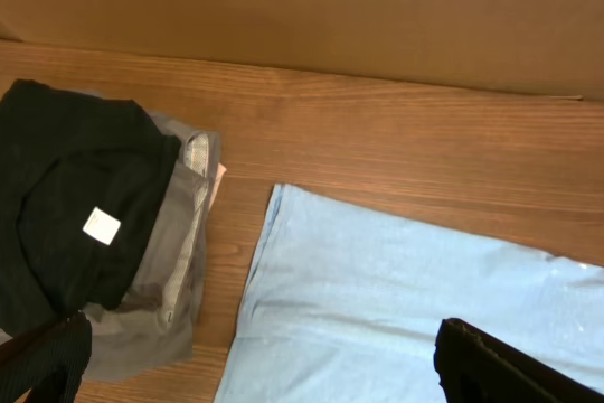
In comparison with the blue cloth at <361, 273>, is the small white tag positioned left or right in the photo?
1: right
2: left
2
Will the fingertips stop short of the small white tag if the gripper is pushed forward 120 mm?
1: Yes
2: No
1
Determine whether a 130 mm forward translation of the gripper moves the fingertips beyond the point level with the blue cloth at <361, 273>.
1: No
2: Yes
1
